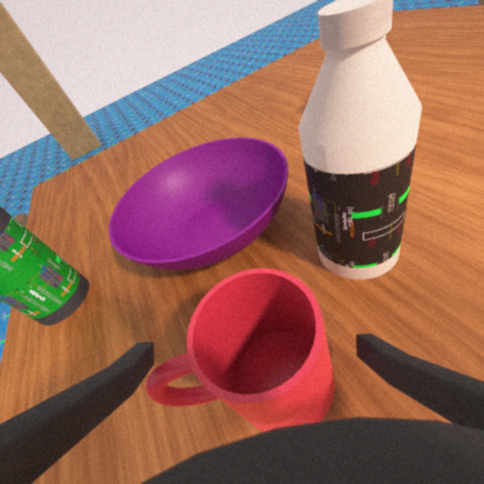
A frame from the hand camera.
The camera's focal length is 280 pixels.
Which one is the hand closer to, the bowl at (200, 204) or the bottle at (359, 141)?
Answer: the bottle
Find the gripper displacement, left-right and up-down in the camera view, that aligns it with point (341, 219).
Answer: 5.5 centimeters right; 7.2 centimeters up
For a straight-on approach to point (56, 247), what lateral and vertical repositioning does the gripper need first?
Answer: 25.5 centimeters left; 5.5 centimeters up
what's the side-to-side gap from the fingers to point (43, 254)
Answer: 18.8 centimeters left
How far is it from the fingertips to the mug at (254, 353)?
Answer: approximately 5.1 centimeters
